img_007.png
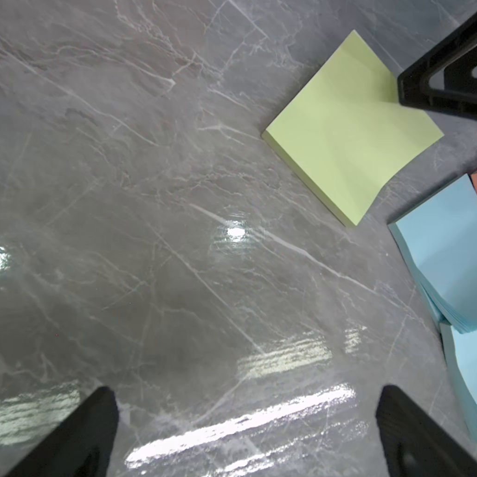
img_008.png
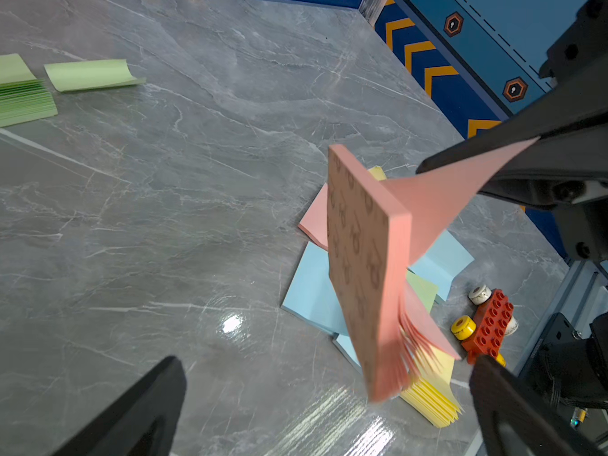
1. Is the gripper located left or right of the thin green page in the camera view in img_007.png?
left
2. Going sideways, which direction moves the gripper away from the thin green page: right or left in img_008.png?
right
